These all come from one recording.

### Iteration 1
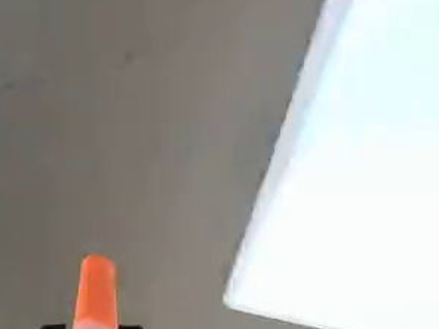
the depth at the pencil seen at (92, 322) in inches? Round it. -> around 6 in

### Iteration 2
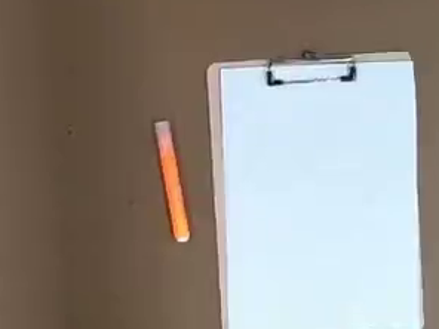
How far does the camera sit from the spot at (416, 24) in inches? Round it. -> around 26 in
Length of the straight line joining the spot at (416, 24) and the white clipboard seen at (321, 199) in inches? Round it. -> around 9 in
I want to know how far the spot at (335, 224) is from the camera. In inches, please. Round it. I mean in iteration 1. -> around 14 in
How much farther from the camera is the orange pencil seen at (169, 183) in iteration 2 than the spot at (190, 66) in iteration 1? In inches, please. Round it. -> 12 in
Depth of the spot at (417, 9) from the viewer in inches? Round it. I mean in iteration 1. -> around 12 in
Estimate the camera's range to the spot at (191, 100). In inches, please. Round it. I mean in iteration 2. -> around 25 in
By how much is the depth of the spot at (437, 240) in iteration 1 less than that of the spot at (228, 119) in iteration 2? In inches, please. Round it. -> 10 in
